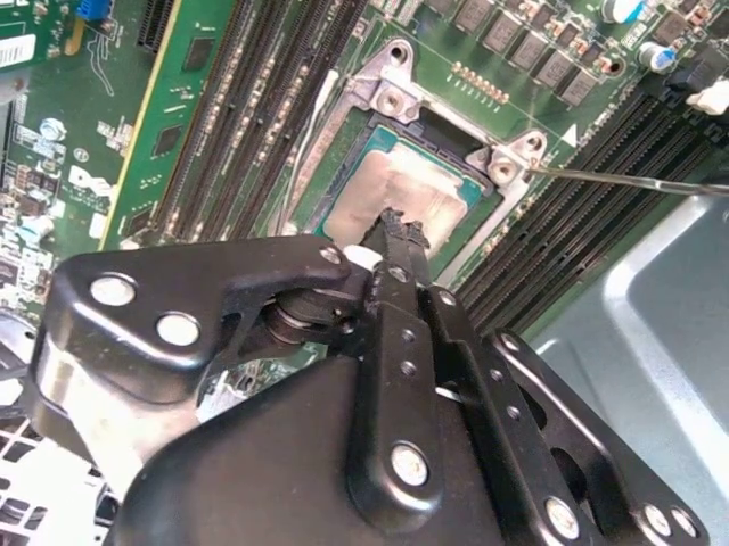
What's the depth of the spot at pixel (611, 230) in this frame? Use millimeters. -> 175 millimeters.
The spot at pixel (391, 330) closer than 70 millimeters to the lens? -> No.
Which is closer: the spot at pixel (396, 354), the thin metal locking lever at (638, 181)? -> The spot at pixel (396, 354).
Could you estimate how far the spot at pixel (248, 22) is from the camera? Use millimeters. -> 136 millimeters.
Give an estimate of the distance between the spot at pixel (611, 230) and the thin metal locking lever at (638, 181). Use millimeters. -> 65 millimeters.
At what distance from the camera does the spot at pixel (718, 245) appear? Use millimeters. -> 154 millimeters.
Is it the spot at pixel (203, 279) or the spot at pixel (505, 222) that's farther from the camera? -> The spot at pixel (505, 222).
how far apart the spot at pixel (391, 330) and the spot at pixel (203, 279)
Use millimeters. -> 37 millimeters.
